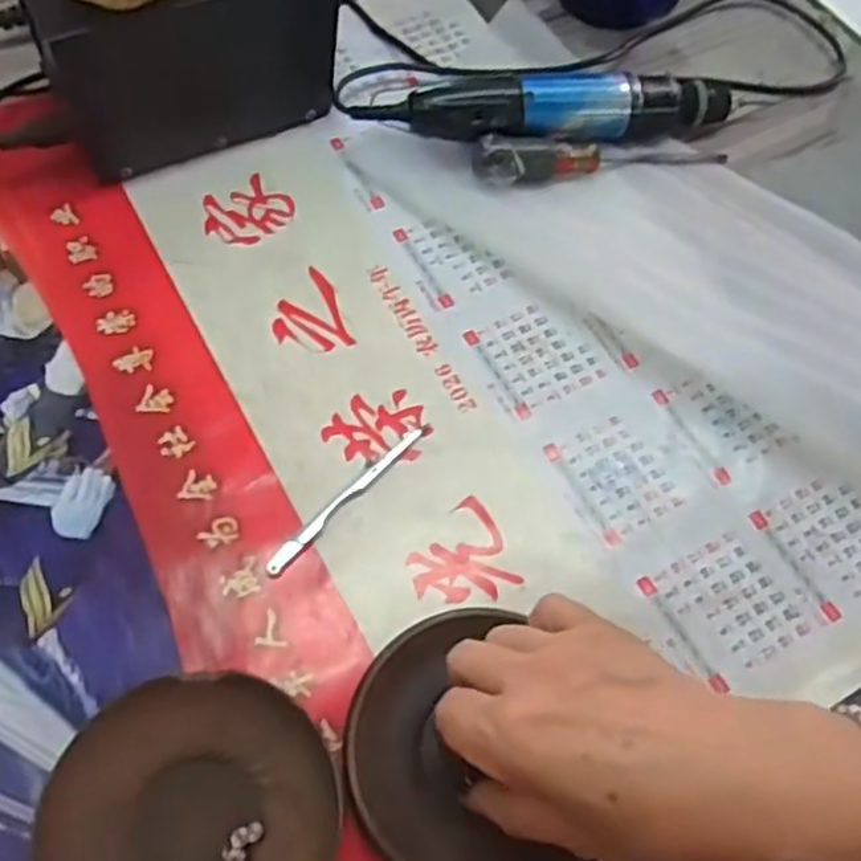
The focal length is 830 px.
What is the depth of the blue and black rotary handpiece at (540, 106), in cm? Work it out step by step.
Edge pixels: (348, 109), (730, 106)
True size across the view ≈ 23.6 cm
Size in the image = √((730 - 348)² + (109 - 106)²) = 382 px
Distance from the camera = focal length · true size / size in the image = 830 · 23.6 / 382 = 51.3 cm
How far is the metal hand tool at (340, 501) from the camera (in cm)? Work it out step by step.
Edge pixels: (267, 574), (419, 428)
True size across the view ≈ 10.3 cm
Size in the image = √((419 - 267)² + (574 - 428)²) = 211 px
Distance from the camera = focal length · true size / size in the image = 830 · 10.3 / 211 = 40.5 cm
